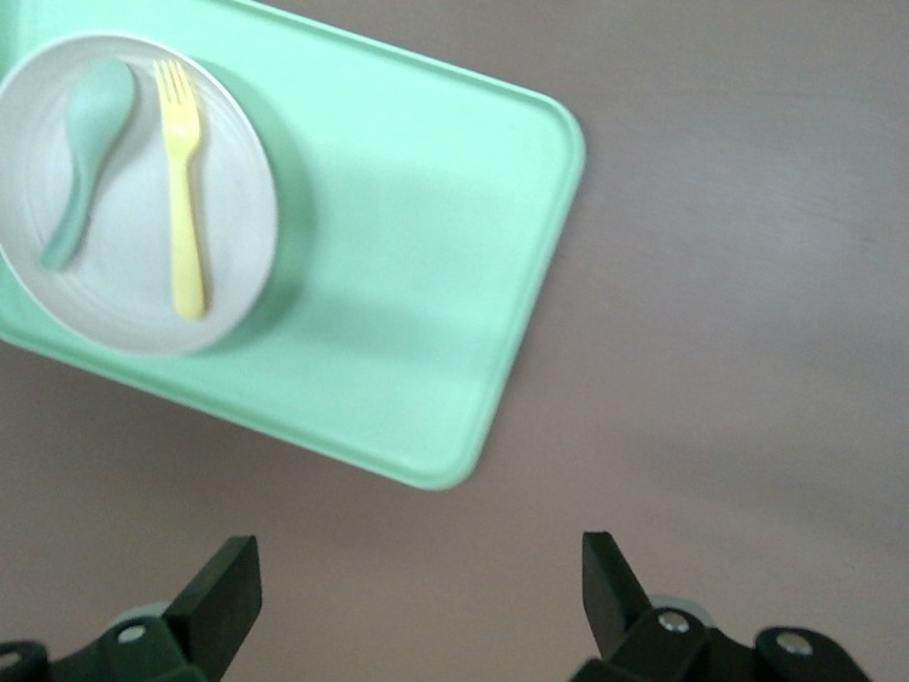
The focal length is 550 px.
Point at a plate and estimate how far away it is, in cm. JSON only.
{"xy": [111, 294], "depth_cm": 38.3}
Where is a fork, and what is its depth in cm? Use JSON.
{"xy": [181, 128], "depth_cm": 33.9}
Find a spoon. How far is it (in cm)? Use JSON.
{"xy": [100, 107], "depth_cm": 32.8}
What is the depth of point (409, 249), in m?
0.354
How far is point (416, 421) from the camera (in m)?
0.383
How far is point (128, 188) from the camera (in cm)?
36.2
